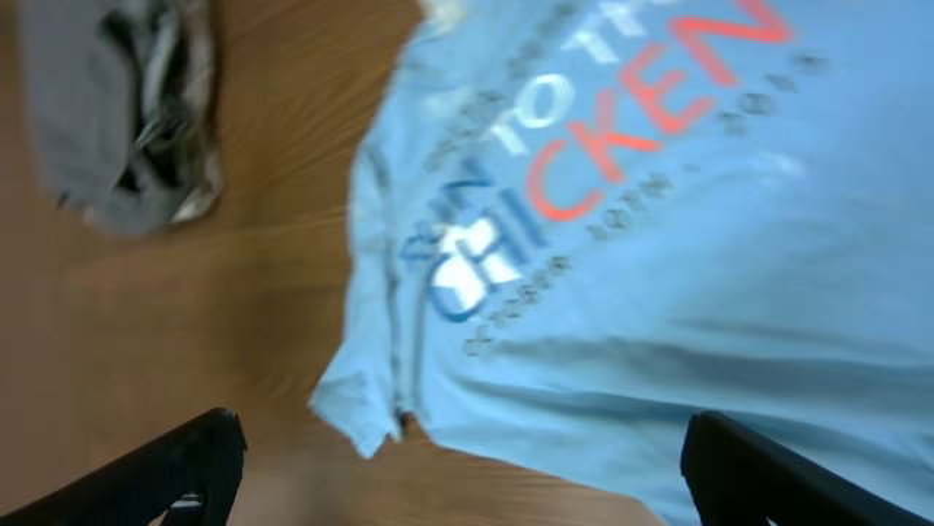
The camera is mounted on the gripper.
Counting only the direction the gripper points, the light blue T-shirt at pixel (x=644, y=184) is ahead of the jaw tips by 241 millimetres.
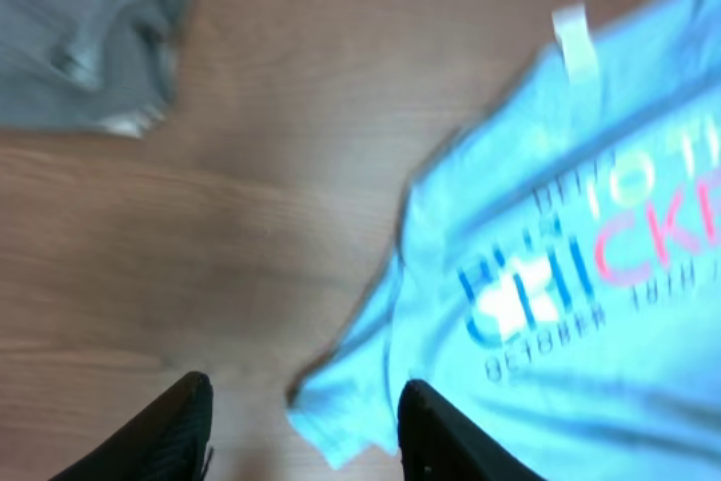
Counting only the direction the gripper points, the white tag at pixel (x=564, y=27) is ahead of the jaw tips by 326 millimetres.
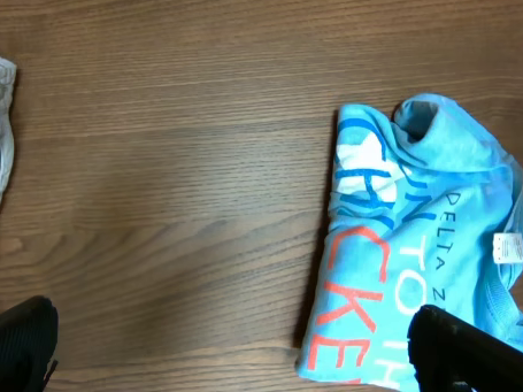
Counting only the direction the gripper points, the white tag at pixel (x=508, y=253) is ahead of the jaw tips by 198 millimetres.
